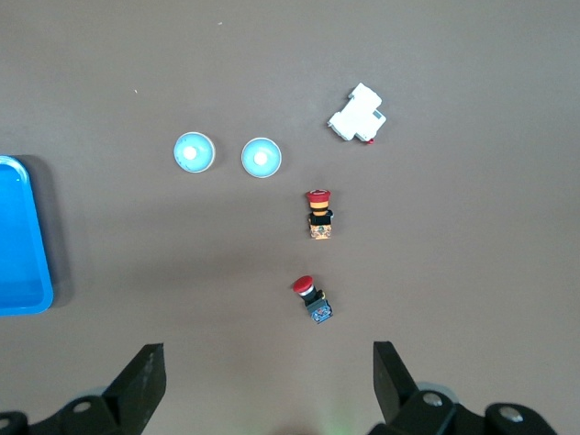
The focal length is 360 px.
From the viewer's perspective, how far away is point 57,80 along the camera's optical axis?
55.1 cm

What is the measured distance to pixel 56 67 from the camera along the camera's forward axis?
1.795ft

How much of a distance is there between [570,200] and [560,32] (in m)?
0.269

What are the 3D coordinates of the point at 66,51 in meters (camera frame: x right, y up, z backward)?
(-0.343, 0.254, -0.543)

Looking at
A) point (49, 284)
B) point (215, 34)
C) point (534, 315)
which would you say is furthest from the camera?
point (534, 315)

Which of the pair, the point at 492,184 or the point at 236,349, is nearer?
the point at 492,184

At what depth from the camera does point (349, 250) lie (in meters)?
0.611

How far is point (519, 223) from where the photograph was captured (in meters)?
0.604

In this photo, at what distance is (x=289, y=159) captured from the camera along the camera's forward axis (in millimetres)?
579

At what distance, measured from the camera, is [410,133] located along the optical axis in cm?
57.3

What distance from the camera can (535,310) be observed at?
2.089ft

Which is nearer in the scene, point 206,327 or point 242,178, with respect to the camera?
point 242,178

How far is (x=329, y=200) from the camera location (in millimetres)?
593

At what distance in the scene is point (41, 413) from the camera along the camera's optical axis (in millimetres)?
667

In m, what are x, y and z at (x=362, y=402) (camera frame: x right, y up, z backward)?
(0.139, -0.353, -0.671)

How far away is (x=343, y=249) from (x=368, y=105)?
23.7 centimetres

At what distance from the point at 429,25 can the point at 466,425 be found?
1.934ft

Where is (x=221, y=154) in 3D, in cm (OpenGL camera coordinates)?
(-11.1, 10.2, -57.7)

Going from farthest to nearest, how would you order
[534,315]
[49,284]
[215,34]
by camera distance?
1. [534,315]
2. [49,284]
3. [215,34]

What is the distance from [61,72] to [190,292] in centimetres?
40.6

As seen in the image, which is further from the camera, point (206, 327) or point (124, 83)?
point (206, 327)

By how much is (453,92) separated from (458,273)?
1.003ft

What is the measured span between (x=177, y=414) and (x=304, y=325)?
303mm
